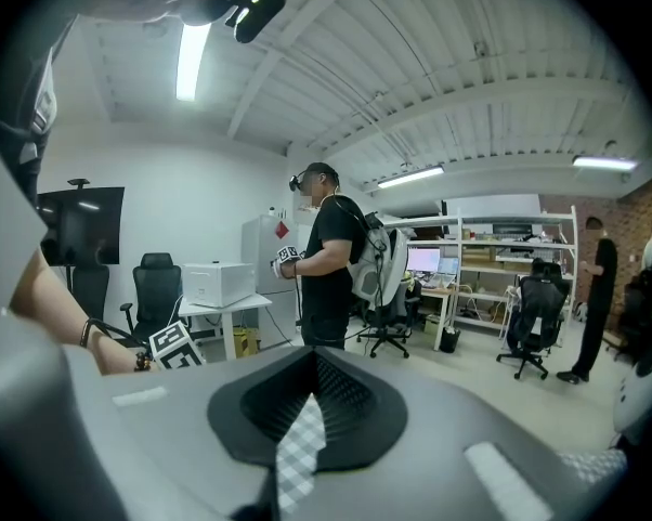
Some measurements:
(1) The spot at pixel (x=367, y=252) and the spot at pixel (x=303, y=166): which one is nearer to the camera?
Solution: the spot at pixel (x=367, y=252)
(2) Between the spot at pixel (x=317, y=278) and the spot at pixel (x=340, y=233), what's the distance?
Solution: around 23.9 cm
(3) Please compute the straight-line distance between the spot at pixel (x=323, y=318) and the spot at pixel (x=331, y=310).
Solution: around 6.1 cm
(4) At what distance from the camera does the spot at pixel (x=340, y=233) appear?
Solution: around 69.4 cm
